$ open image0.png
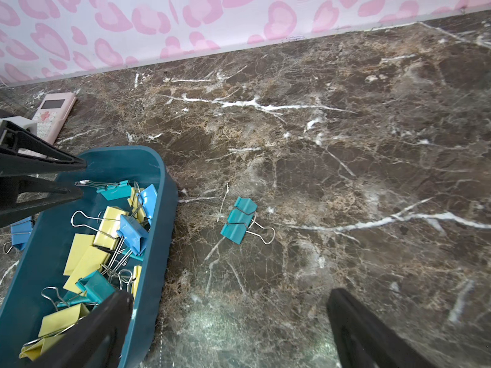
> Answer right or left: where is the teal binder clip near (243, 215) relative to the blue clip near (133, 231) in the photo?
right
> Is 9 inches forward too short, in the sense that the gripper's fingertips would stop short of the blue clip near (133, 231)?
no
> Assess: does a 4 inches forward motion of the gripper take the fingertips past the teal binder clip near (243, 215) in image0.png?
no
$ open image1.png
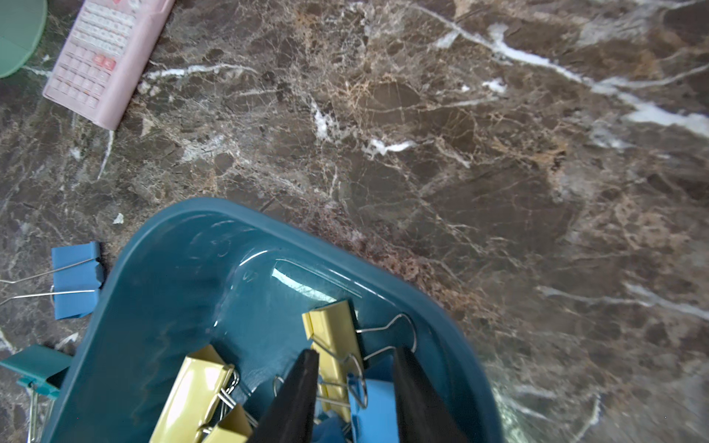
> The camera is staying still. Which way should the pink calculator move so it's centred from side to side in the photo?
right
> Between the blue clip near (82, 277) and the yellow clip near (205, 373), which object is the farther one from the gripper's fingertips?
the blue clip
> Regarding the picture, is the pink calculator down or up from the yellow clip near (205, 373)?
up
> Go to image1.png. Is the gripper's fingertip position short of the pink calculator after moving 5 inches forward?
yes
